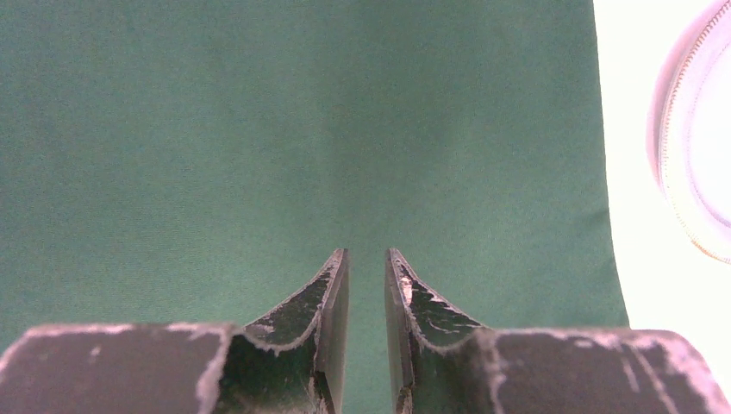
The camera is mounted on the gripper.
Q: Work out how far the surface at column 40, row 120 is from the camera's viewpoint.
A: It's about 19.6 cm away.
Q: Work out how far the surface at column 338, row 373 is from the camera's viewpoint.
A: It's about 9.8 cm away.
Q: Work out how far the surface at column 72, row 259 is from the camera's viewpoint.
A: It's about 21.3 cm away.
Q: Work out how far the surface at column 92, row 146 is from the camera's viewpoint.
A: It's about 20.3 cm away.
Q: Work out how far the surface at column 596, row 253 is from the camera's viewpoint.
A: It's about 27.1 cm away.
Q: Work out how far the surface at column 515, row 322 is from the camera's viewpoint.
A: It's about 27.1 cm away.
